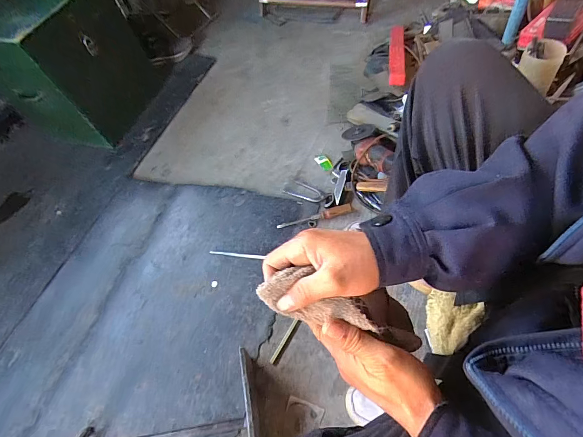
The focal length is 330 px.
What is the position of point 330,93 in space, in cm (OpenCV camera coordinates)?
(14.4, -44.5, 114.2)

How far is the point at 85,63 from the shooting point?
967mm

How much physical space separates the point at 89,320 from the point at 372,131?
0.866 metres

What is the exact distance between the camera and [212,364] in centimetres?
72.0

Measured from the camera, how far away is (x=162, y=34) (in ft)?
3.968

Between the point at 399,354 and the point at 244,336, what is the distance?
0.519m

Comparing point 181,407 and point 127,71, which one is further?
point 127,71

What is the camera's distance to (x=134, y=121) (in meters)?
1.134

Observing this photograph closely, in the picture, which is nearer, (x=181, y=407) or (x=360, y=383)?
(x=360, y=383)

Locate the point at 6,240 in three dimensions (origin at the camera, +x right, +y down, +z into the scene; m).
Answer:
(-0.779, 0.059, 0.963)

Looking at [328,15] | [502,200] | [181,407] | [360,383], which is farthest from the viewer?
[328,15]

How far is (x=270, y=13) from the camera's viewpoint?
1.316 meters

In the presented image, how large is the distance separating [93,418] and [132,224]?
0.475 meters

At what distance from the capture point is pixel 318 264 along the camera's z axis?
305mm

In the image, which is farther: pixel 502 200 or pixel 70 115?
pixel 70 115

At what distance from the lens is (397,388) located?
0.272 metres

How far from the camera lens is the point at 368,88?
106.4 cm

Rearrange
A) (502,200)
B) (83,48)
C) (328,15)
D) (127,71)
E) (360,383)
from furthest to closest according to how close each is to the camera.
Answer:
(328,15) → (127,71) → (83,48) → (360,383) → (502,200)

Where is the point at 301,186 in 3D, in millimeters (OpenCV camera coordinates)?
(34, -95, 965)

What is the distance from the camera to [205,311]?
0.794 meters

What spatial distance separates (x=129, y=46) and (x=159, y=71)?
0.531ft

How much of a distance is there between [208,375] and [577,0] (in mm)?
1089

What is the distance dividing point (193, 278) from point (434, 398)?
26.82 inches
